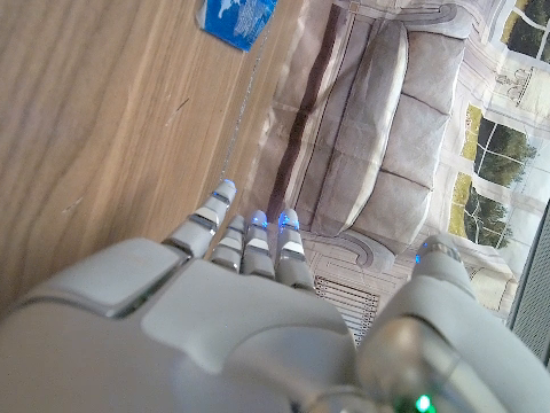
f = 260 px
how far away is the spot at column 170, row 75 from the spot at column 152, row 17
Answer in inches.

1.5 in

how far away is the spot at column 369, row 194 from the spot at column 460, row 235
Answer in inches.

9.9 in

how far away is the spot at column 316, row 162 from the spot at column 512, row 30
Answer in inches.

26.3 in

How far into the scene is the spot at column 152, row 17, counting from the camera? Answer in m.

0.154 m

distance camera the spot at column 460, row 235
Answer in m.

0.615 m

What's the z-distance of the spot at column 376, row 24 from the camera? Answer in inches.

27.3 in

